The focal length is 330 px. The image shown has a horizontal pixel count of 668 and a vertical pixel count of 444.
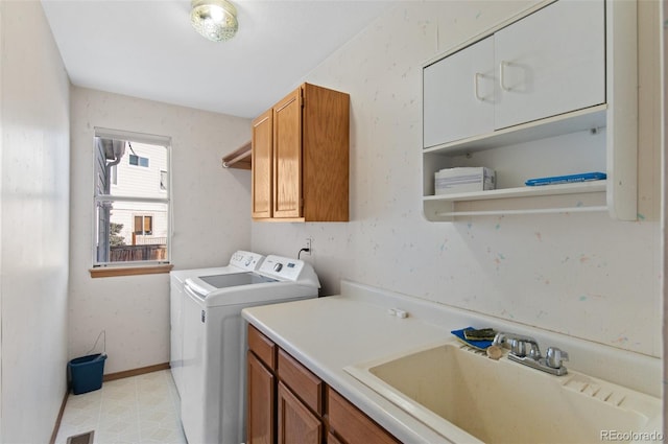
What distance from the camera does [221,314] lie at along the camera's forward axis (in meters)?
1.77

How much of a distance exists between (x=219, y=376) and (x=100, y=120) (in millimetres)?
2434

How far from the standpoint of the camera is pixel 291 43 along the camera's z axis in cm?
207

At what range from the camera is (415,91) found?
62.5 inches

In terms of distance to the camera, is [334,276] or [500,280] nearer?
[500,280]

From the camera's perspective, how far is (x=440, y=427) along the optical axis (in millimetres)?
717

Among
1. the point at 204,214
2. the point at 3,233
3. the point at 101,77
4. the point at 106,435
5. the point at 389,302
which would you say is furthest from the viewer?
the point at 204,214

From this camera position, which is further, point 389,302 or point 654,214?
point 389,302

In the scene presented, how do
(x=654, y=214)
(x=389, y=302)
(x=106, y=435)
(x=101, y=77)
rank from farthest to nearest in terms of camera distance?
(x=101, y=77) → (x=106, y=435) → (x=389, y=302) → (x=654, y=214)

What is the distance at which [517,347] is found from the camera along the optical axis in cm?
104

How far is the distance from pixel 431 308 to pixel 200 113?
292 centimetres

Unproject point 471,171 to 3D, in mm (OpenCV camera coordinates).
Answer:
(487, -178, 1160)

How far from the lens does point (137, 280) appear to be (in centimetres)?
297

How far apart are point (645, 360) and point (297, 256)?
6.69 feet

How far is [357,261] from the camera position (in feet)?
6.51

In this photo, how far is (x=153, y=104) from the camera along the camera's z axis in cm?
303

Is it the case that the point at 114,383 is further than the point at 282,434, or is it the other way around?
the point at 114,383

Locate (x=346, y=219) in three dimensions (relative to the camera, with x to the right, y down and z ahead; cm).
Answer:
(8, -1, 204)

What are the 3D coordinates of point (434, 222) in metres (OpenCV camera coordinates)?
(0.43, 0.00, 1.39)

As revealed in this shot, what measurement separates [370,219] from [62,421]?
2.53 meters

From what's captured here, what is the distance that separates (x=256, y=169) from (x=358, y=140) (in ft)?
3.01

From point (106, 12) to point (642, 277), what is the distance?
2.59 meters

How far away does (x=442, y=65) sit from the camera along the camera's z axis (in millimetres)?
1222
